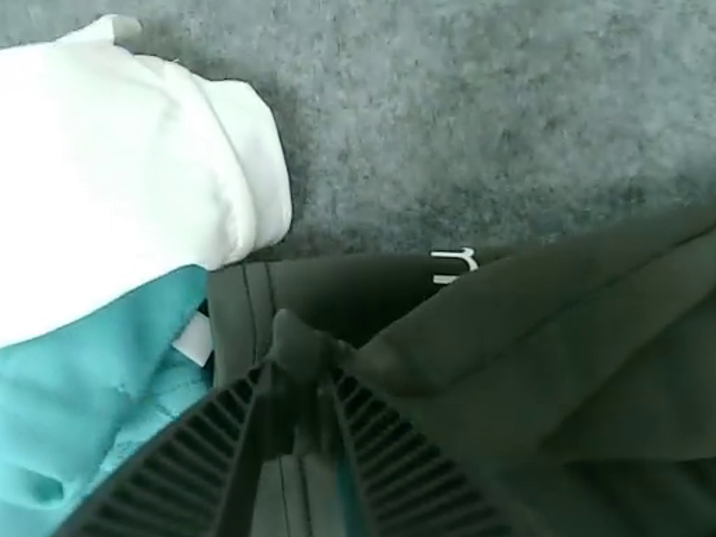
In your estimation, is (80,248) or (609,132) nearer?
(80,248)

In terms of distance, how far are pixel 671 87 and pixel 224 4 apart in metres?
0.158

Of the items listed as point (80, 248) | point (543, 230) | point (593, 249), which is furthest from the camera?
point (543, 230)

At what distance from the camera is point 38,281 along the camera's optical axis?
16.1 centimetres

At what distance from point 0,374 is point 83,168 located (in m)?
0.058

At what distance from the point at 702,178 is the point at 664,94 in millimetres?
30

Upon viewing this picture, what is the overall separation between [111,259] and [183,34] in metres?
0.109

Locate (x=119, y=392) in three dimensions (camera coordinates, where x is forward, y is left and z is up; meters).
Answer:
(0.163, 0.062, -0.032)

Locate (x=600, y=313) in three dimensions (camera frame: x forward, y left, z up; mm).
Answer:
(184, -69, -13)

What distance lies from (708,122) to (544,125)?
0.168 feet

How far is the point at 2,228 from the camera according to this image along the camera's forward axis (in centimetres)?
16.1

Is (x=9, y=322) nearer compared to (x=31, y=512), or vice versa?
(x=9, y=322)

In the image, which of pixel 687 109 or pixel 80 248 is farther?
pixel 687 109

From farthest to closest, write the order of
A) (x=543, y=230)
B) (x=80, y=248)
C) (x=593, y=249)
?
1. (x=543, y=230)
2. (x=593, y=249)
3. (x=80, y=248)

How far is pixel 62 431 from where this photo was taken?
0.153 m

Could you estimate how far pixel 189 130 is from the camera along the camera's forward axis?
0.576 ft

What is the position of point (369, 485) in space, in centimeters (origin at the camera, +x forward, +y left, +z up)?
(9.3, -0.2, -3.2)

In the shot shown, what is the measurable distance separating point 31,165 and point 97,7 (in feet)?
0.343

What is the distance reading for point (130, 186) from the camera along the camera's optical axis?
0.164 m

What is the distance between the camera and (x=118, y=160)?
0.543 ft

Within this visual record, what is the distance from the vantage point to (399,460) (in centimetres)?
9.9

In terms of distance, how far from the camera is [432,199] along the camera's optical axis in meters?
0.213

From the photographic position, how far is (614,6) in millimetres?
221
